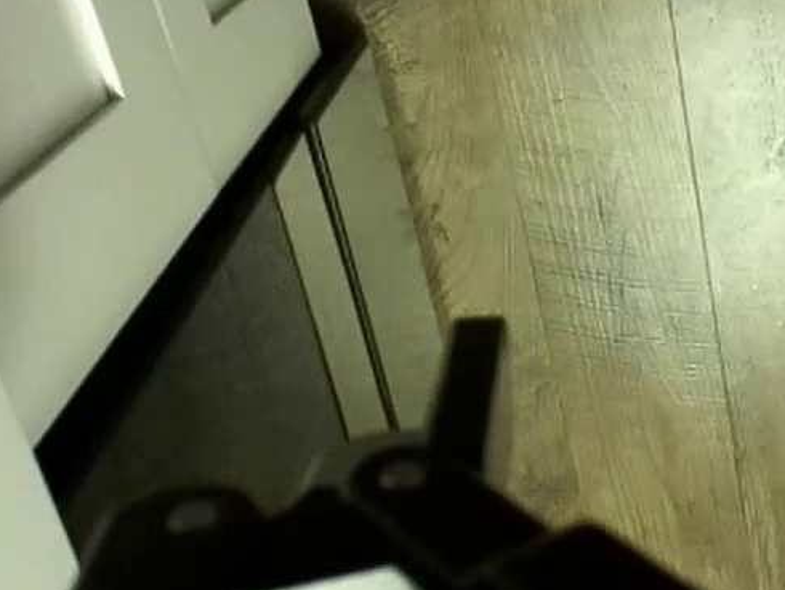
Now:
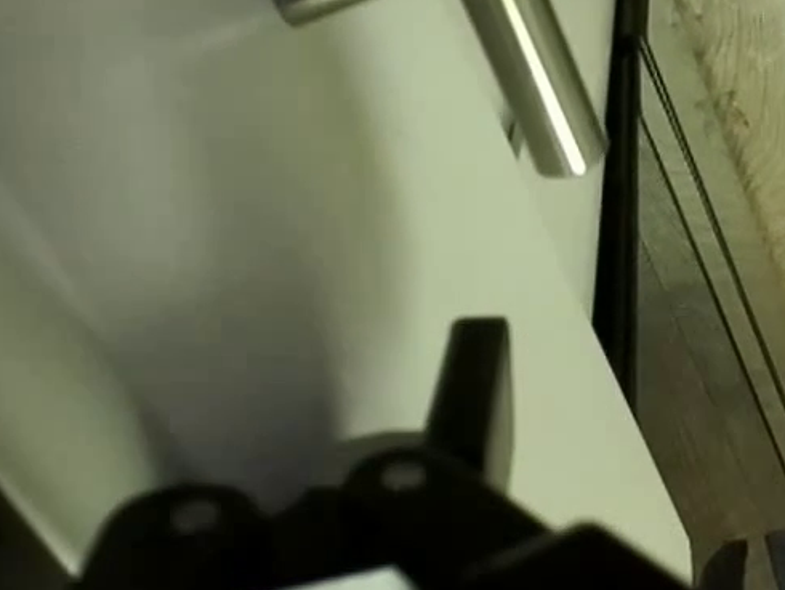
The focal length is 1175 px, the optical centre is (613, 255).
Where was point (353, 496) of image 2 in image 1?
on the gripper
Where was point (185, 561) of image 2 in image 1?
on the gripper
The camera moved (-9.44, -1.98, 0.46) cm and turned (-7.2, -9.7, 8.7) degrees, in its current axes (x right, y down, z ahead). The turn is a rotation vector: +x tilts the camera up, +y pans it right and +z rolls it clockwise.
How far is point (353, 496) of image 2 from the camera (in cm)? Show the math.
Same point in image 1: it moves with the camera, so can't triangulate
Depth ≈ 11.2 cm
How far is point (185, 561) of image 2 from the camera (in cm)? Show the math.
Same point in image 1: it moves with the camera, so can't triangulate
Depth ≈ 10.0 cm
